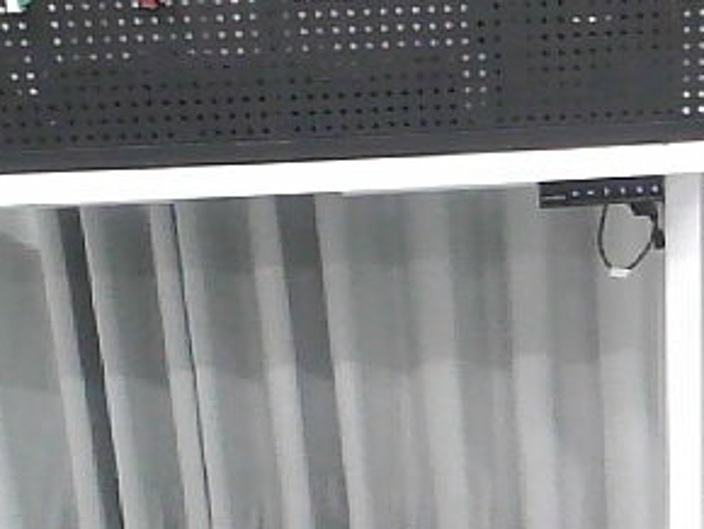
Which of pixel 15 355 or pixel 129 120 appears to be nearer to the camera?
pixel 129 120

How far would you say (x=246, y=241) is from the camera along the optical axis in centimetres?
198.8

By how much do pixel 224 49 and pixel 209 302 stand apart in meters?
0.837

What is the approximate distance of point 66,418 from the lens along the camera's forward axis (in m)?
2.096

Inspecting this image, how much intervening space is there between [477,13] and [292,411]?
1.003m

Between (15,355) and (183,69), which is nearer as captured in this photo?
(183,69)

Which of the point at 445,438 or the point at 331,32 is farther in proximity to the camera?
the point at 445,438

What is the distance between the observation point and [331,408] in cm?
206.8

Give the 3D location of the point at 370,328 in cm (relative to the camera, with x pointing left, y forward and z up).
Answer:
(-3.0, 201.3, -10.7)

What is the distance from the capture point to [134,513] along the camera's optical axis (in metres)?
2.109

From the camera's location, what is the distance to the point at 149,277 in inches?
79.72

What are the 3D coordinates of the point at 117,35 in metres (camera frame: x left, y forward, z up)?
(0.225, 1.237, 0.223)

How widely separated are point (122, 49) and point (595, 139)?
479mm

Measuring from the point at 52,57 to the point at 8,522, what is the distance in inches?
45.62

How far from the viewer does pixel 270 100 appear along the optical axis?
48.90 inches

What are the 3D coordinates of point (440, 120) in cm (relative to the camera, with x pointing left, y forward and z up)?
(-9.0, 123.5, 14.7)

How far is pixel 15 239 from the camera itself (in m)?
2.052

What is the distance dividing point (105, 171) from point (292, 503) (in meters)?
0.970

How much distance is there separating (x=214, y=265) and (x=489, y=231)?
0.448 metres

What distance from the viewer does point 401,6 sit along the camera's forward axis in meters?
1.210

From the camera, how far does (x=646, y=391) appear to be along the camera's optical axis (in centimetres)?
197.7
